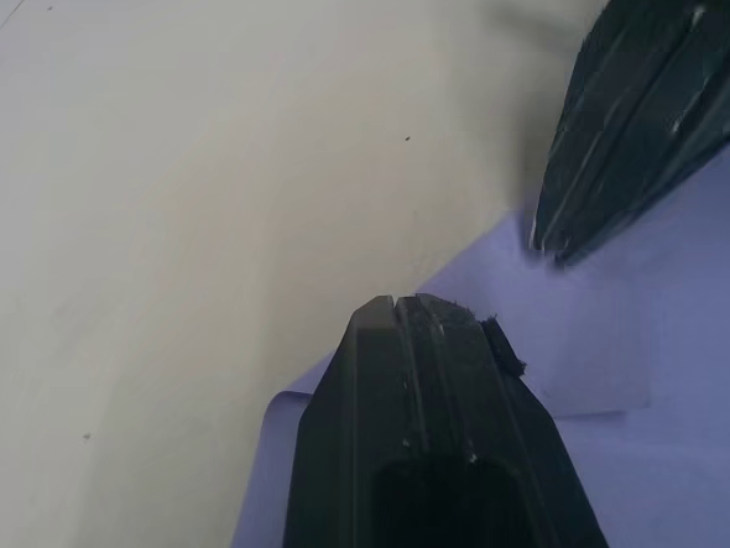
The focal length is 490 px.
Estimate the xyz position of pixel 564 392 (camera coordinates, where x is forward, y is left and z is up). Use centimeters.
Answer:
(8.8, -3.6, -2.2)

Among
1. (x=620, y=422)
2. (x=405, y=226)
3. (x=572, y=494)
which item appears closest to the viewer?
(x=572, y=494)

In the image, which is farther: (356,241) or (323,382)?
(356,241)

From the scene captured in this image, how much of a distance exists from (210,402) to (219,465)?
0.014 m

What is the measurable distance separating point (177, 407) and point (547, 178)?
0.091m

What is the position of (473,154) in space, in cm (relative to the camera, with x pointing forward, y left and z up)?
(12.1, -2.7, 3.0)

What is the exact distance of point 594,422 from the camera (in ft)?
0.277

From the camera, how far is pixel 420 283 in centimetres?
10.8

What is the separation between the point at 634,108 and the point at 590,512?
63mm

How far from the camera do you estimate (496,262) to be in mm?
105

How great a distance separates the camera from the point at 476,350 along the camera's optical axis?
0.224 feet

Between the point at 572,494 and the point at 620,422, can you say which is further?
the point at 620,422

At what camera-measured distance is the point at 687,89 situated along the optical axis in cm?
7.5

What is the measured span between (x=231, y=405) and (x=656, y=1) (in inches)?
4.28

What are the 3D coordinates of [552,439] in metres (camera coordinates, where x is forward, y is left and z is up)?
(0.062, -0.024, -0.021)

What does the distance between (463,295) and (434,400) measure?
0.045 metres

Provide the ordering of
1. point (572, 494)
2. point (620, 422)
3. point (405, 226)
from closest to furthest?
point (572, 494) → point (620, 422) → point (405, 226)

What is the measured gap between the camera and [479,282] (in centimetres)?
10.4

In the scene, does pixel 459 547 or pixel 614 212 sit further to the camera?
pixel 614 212

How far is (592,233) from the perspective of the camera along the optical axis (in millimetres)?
88

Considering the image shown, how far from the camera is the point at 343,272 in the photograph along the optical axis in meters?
0.114

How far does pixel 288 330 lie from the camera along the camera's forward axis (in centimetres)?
10.9

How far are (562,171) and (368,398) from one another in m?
0.058
